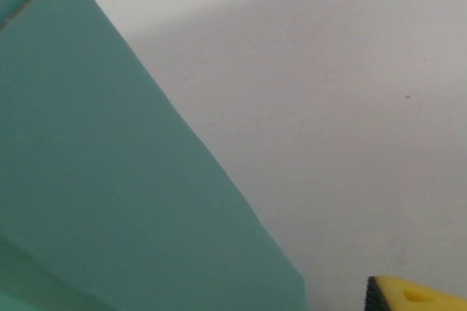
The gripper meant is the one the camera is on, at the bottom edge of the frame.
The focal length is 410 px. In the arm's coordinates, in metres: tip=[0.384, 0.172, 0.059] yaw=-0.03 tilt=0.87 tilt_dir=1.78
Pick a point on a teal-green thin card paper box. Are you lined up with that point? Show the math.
Teal-green thin card paper box: pixel (90, 207)
Going straight down, the gripper lands at: (323, 302)
Error right in the picture ≈ -0.010 m
Error up in the picture ≈ 0.011 m
Picture right, in the arm's axes = (cos(yaw), sin(yaw)) = (cos(-0.03), sin(-0.03)) = (1.000, -0.030)
Picture up, in the arm's axes = (-sin(yaw), cos(yaw)) = (0.030, 1.000)
Move = error right * picture right + error up * picture up = -0.010 * (1.000, -0.030) + 0.011 * (0.030, 1.000) = (-0.010, 0.011) m
New position = tip + move = (0.384, 0.172) + (-0.010, 0.011) = (0.374, 0.183) m
Length of the move = sqrt((-0.010)^2 + 0.011^2) = 0.015 m
Lined up (within 0.02 m)? 0.015 < 0.02, so yes
